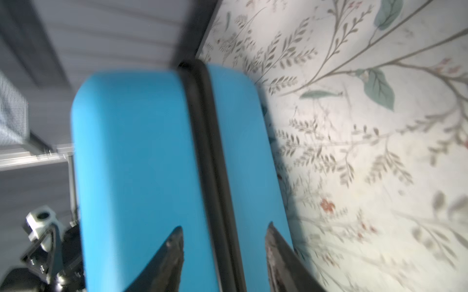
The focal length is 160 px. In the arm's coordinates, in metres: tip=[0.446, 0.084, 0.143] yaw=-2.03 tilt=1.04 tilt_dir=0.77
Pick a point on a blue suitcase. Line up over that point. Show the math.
Blue suitcase: pixel (173, 153)
Going straight down, the gripper lands at: (335, 182)
Gap right in the image ≈ -0.066 m
Gap up in the image ≈ 0.033 m
Image right, in the arm's axes = (cos(yaw), sin(yaw)) = (cos(-2.03), sin(-2.03)) = (-0.443, -0.896)
Image up, in the arm's axes = (-sin(yaw), cos(yaw)) = (0.896, -0.443)
Move = gap right × image right + gap up × image up = -0.066 × (-0.443, -0.896) + 0.033 × (0.896, -0.443) = (0.059, 0.045) m
New position = tip + move = (0.446, 0.084) + (0.059, 0.045) = (0.505, 0.129) m
Distance to move = √(0.059² + 0.045²) = 0.074 m
Lined up before the move (within 0.02 m)? 0.074 ≥ 0.02, so no
